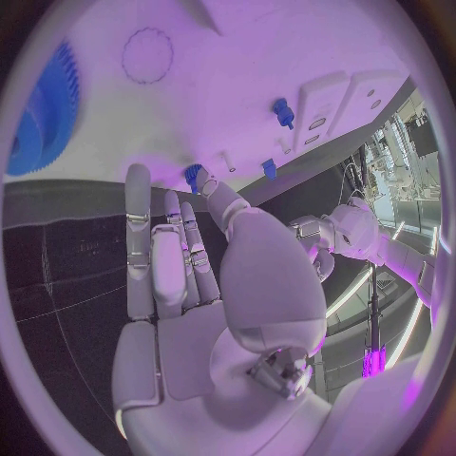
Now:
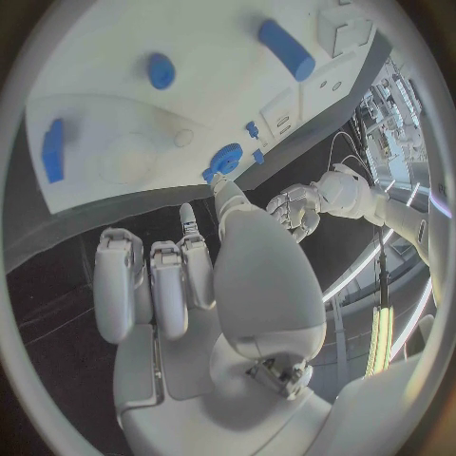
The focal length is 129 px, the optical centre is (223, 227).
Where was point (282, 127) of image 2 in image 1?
[311, 134]
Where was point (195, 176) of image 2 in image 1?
[174, 172]
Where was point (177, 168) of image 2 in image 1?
[138, 144]
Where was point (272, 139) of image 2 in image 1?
[292, 148]
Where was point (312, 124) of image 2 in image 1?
[332, 146]
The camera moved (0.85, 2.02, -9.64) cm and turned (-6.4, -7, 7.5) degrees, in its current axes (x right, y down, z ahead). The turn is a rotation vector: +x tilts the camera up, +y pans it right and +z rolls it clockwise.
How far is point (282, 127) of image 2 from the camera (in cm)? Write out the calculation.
Match in image 1: (311, 134)
Lens distortion: too large to triangulate
Depth by eye ≈ 20.3 cm
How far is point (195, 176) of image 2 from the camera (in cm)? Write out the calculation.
Match in image 1: (174, 172)
Lens distortion: too large to triangulate
Depth by eye ≈ 21.9 cm
